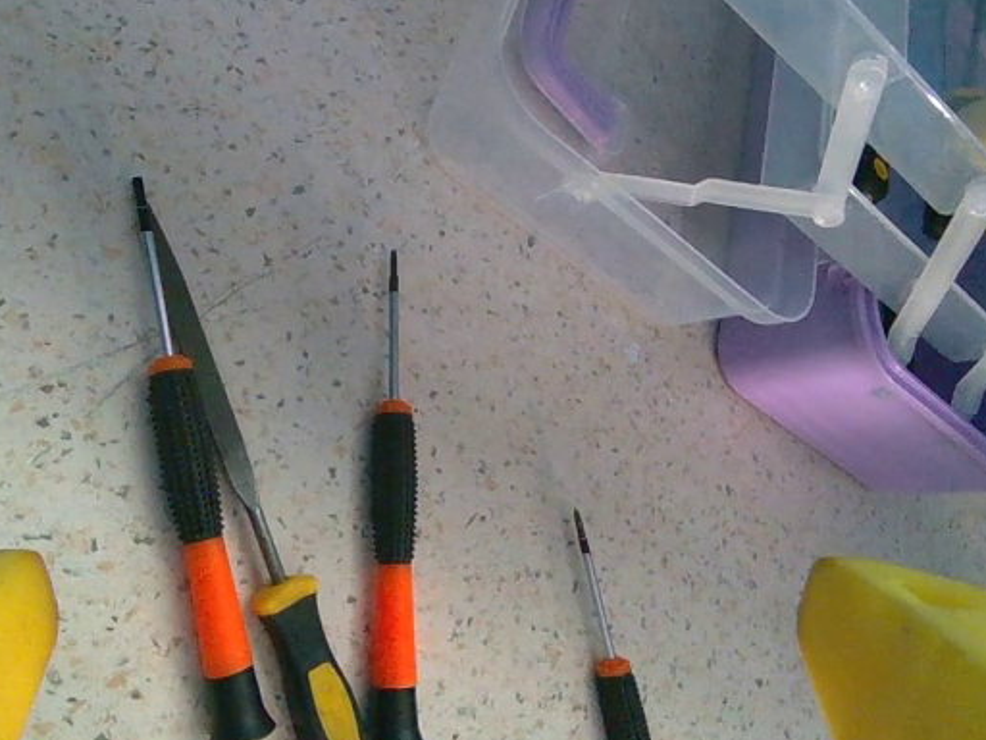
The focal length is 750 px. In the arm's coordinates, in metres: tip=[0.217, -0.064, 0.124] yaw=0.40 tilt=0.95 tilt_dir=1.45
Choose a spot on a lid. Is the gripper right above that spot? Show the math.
Lid: pixel (607, 189)
Going straight down, the gripper lands at: (161, 576)
Gap right in the image ≈ 0.108 m
Gap up in the image ≈ 0.115 m
Image right, in the arm's axes = (cos(yaw), sin(yaw)) = (cos(0.40), sin(0.40)) = (0.921, 0.389)
Image up, in the arm's axes = (-sin(yaw), cos(yaw)) = (-0.389, 0.921)
Move = gap right × image right + gap up × image up = 0.108 × (0.921, 0.389) + 0.115 × (-0.389, 0.921) = (0.055, 0.148) m
Target = tip + move = (0.217, -0.064) + (0.055, 0.148) = (0.272, 0.084) m
Length of the move = √(0.055² + 0.148²) = 0.158 m
Lined up (within 0.02 m)? 0.158 ≥ 0.02, so no
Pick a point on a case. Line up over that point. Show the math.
Case: pixel (838, 399)
Going straight down, the gripper lands at: (161, 576)
Gap right in the image ≈ 0.246 m
Gap up in the image ≈ 0.066 m
Image right, in the arm's axes = (cos(yaw), sin(yaw)) = (cos(0.40), sin(0.40)) = (0.921, 0.389)
Image up, in the arm's axes = (-sin(yaw), cos(yaw)) = (-0.389, 0.921)
Move = gap right × image right + gap up × image up = 0.246 × (0.921, 0.389) + 0.066 × (-0.389, 0.921) = (0.201, 0.156) m
Target = tip + move = (0.217, -0.064) + (0.201, 0.156) = (0.418, 0.092) m
Length of the move = √(0.201² + 0.156²) = 0.254 m
Lined up before the move (within 0.02 m)? 0.254 ≥ 0.02, so no
